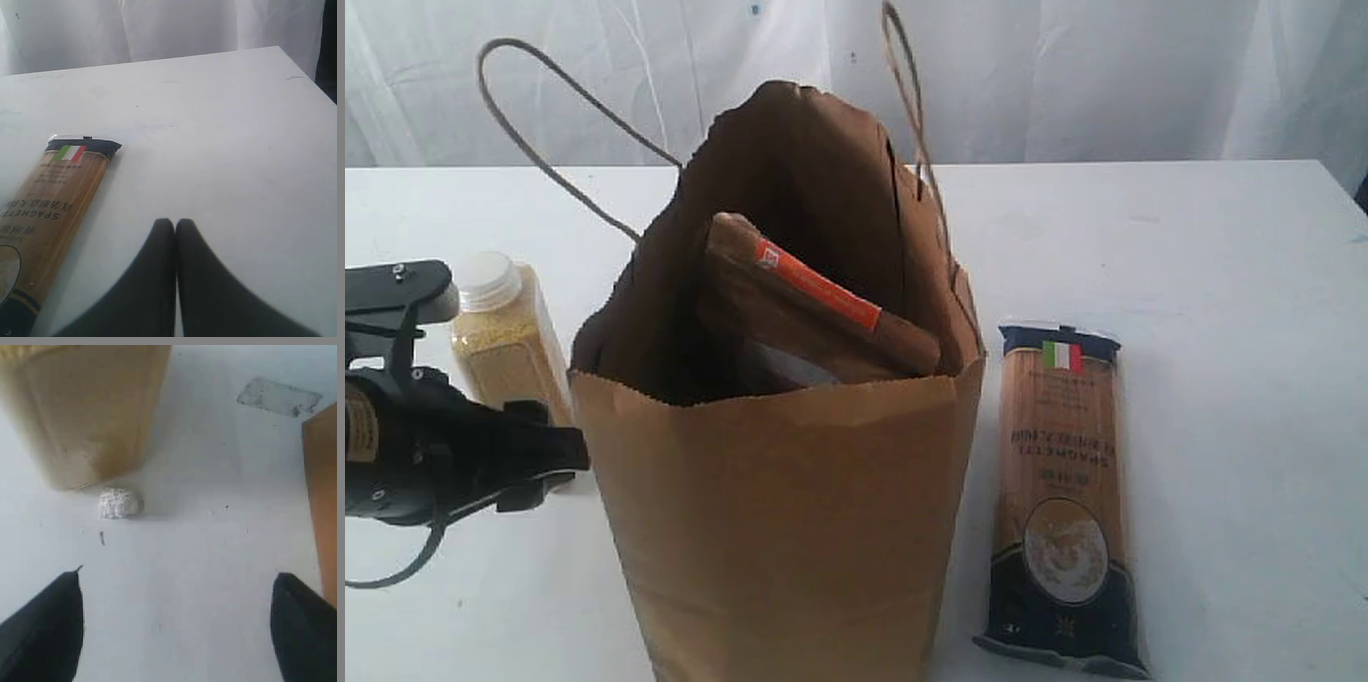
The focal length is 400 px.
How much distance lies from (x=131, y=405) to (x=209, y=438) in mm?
98

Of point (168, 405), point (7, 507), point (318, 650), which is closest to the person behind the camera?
point (318, 650)

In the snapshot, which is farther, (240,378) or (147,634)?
(240,378)

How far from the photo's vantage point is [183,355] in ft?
0.773

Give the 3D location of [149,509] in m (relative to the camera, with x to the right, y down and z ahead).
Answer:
(-0.011, -0.002, 0.212)

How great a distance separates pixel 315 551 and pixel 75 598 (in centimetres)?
15.6

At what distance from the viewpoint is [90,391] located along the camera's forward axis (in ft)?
0.381

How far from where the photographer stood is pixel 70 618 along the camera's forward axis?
0.343 feet

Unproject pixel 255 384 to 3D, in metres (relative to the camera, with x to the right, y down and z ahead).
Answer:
(0.053, -0.079, 0.239)

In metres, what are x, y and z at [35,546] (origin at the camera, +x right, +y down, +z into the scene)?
(-0.065, 0.016, 0.198)

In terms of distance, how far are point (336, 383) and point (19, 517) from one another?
0.674ft

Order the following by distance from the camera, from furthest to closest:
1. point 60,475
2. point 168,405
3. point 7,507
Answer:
point 168,405 → point 7,507 → point 60,475

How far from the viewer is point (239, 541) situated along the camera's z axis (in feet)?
0.710

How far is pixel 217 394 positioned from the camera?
0.767 ft

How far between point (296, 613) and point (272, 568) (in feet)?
0.392

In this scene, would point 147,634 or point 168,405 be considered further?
point 168,405

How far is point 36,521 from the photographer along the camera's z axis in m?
0.201

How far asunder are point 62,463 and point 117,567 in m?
0.064

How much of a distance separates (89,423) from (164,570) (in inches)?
3.77

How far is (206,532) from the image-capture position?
0.214m

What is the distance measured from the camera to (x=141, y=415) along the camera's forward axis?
146mm

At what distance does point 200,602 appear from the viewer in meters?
0.205

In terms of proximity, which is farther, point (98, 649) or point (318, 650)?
point (98, 649)
